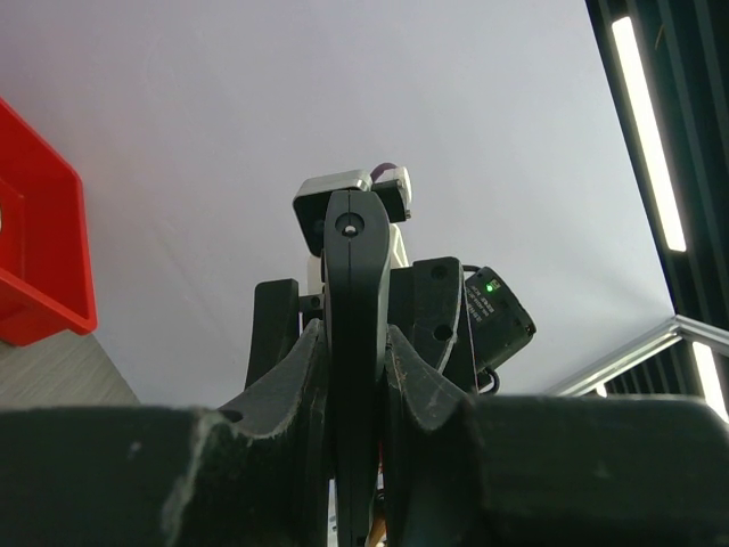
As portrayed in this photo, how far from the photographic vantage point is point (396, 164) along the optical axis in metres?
0.713

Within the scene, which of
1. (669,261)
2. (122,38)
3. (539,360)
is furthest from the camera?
(669,261)

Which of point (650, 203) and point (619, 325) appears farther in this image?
point (650, 203)

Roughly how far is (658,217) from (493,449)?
242.3 centimetres

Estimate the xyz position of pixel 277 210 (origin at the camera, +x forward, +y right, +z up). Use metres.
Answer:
(0.700, -0.138, 0.103)

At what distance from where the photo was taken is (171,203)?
668 millimetres

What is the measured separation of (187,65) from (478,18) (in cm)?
44.2

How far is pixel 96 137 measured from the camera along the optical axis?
62.7 cm

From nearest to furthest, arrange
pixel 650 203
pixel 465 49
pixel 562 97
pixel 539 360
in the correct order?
pixel 465 49
pixel 562 97
pixel 539 360
pixel 650 203

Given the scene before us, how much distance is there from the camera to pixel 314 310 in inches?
9.59

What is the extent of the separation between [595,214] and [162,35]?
0.758 meters

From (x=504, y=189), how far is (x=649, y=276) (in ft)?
1.195

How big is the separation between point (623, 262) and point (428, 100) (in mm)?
485

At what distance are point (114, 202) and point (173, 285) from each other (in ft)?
0.485

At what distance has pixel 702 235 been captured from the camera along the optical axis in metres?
2.052

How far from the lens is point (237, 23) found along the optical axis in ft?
2.051

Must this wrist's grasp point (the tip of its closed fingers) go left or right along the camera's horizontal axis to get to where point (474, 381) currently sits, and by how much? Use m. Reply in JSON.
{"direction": "right", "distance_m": 0.054}

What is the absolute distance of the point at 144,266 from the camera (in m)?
0.680

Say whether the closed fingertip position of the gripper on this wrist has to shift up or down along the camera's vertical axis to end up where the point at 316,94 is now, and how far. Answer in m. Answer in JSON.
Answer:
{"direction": "up", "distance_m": 0.291}

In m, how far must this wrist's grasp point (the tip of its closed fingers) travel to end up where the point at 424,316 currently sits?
0.061

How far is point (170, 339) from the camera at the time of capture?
2.338 ft

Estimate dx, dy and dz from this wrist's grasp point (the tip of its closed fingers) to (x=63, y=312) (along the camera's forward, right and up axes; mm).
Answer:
(293, -299, -19)

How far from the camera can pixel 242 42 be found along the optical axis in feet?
2.075

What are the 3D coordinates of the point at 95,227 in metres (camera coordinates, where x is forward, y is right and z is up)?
(0.654, -0.399, 0.072)

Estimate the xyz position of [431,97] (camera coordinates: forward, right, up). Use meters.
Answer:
(0.701, 0.103, 0.281)

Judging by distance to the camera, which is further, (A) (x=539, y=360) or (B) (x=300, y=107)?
(A) (x=539, y=360)

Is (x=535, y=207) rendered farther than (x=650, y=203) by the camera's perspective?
No
